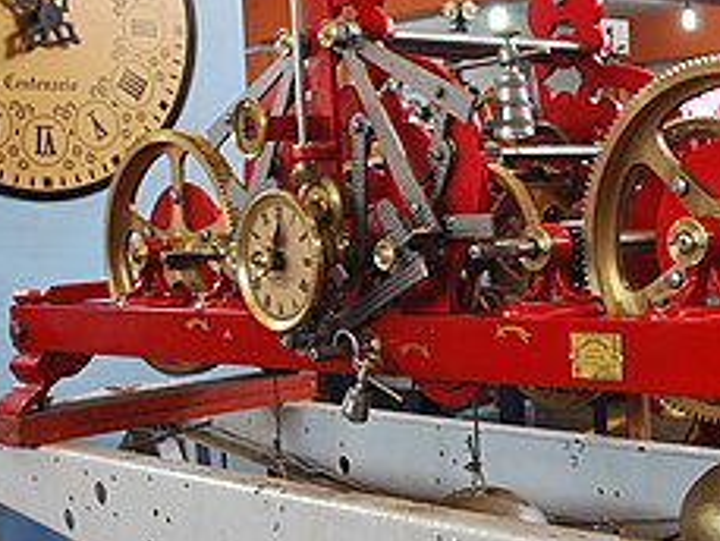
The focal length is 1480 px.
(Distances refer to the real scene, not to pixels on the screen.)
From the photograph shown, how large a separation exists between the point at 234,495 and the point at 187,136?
0.67 m

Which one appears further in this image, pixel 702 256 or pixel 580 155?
pixel 580 155

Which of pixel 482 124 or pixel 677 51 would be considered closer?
pixel 482 124

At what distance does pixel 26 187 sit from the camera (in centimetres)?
356

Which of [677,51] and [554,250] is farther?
[677,51]

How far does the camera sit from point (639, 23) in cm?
1182

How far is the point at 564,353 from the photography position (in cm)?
185

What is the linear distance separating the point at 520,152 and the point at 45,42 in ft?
5.72

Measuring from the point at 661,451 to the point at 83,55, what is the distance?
1.79 metres

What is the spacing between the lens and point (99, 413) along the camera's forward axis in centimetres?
284

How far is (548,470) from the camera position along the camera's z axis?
106 inches

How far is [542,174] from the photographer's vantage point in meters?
2.18

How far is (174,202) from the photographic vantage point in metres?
2.70

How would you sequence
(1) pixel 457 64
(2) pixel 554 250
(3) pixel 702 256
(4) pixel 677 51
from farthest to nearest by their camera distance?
(4) pixel 677 51 → (1) pixel 457 64 → (2) pixel 554 250 → (3) pixel 702 256

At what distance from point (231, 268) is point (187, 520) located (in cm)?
41

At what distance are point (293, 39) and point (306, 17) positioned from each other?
0.23 ft

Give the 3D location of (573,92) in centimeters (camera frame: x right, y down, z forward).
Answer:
(36, -30, 247)

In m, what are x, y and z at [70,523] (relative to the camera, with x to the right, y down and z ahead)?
(-0.48, 0.43, 2.53)

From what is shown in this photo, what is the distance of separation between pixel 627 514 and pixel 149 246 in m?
0.98

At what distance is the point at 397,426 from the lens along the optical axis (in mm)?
3001

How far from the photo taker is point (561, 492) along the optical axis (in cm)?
267

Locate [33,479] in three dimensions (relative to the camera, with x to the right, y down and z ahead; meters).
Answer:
(-0.57, 0.37, 2.65)

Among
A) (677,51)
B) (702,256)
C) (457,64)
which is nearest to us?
(702,256)
